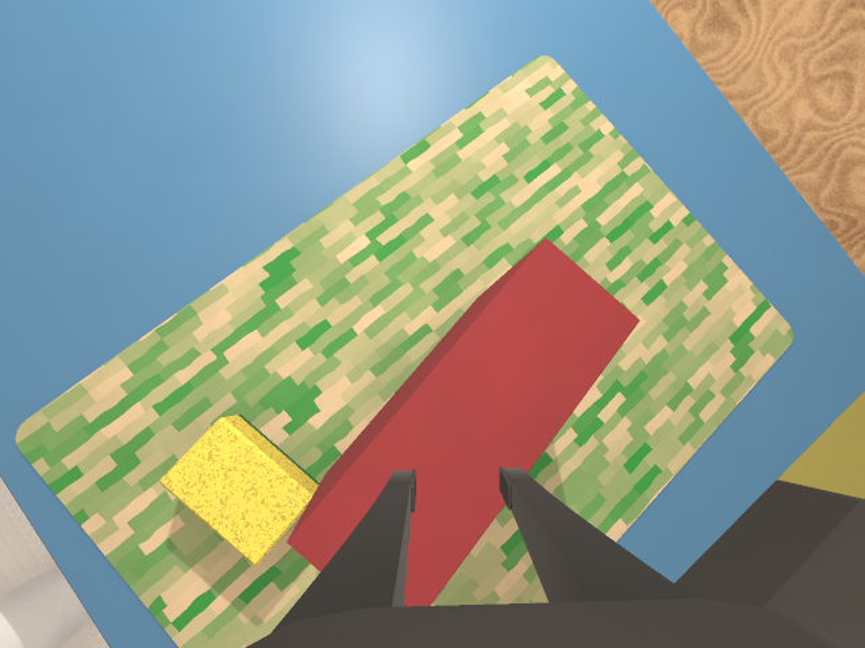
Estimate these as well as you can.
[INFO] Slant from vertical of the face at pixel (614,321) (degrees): 90
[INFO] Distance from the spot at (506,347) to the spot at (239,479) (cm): 20
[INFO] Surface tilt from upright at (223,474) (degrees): 90
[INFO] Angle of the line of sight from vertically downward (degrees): 12
